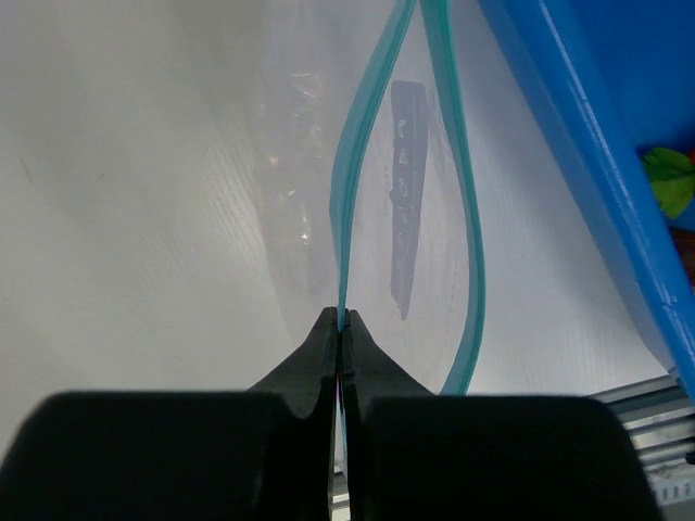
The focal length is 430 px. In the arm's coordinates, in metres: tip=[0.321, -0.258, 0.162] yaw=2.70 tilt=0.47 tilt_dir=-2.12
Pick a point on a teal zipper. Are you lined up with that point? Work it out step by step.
Teal zipper: at (363, 111)
Where the gripper would land: (334, 205)
Offset right in the image ≈ 0.017 m
Offset up in the image ≈ 0.061 m
Image right, in the arm's axes = (cos(yaw), sin(yaw)) = (cos(2.70), sin(2.70)) = (-0.904, 0.427)
Image up, in the arm's axes = (-sin(yaw), cos(yaw)) = (-0.427, -0.904)
Move = offset right × image right + offset up × image up = 0.017 × (-0.904, 0.427) + 0.061 × (-0.427, -0.904) = (-0.041, -0.048) m
New position = tip + move = (0.321, -0.258) + (-0.041, -0.048) = (0.280, -0.306) m
Distance to move = √((-0.041)² + (-0.048)²) = 0.063 m
Lined up (within 0.02 m)? 0.063 ≥ 0.02, so no
